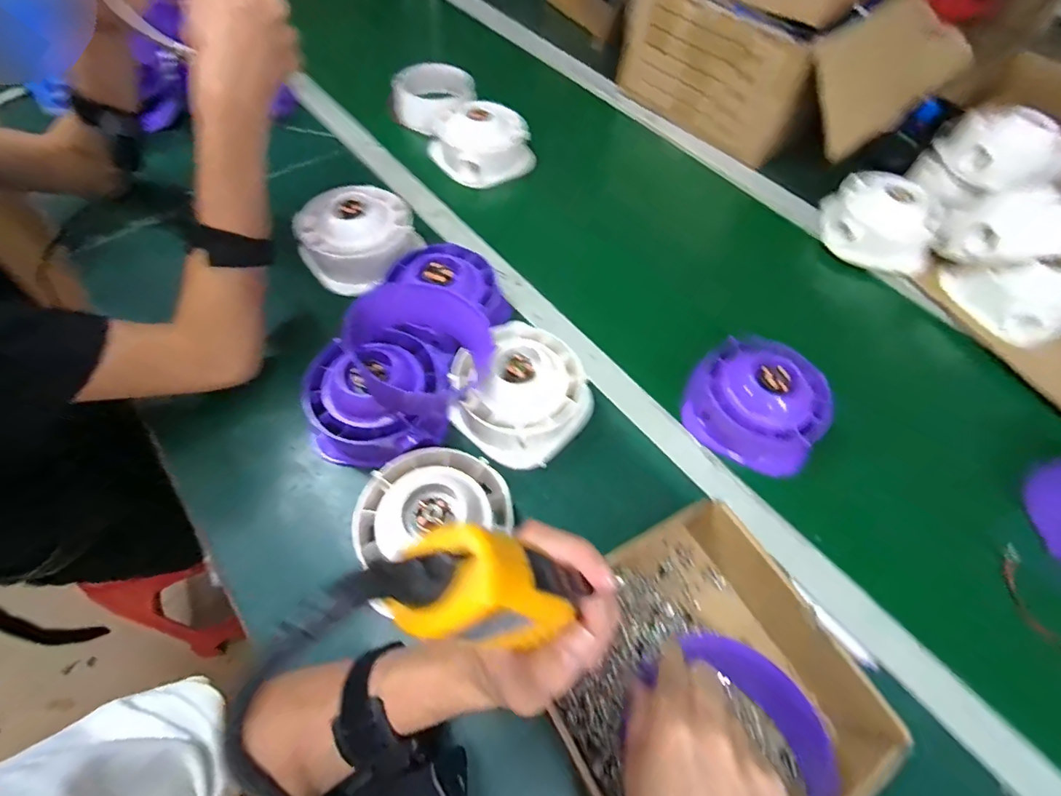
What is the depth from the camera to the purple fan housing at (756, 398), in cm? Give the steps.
Opposite edges: (692, 370), (824, 436)
Physical size parallel to the image plane ≈ 16.1 cm
Size in the image = sqrt((824 - 692)^2 + (436 - 370)^2) = 148 px
Focal length ≈ 480 px
Distance = focal length * physical size / size in the image = 480 * 16.1 / 148 = 52.2 cm
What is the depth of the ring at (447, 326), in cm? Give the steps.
Opposite edges: (341, 345), (494, 345)
Physical size parallel to the image plane ≈ 15.3 cm
Size in the image = 494 - 341 = 153 px
Distance = focal length * physical size / size in the image = 480 * 15.3 / 153 = 48.0 cm
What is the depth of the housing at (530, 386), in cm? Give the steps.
Opposite edges: (457, 352), (563, 449)
Physical size parallel to the image plane ≈ 14.8 cm
Size in the image = sqrt((563 - 457)^2 + (449 - 352)^2) = 144 px
Distance = focal length * physical size / size in the image = 480 * 14.8 / 144 = 49.3 cm
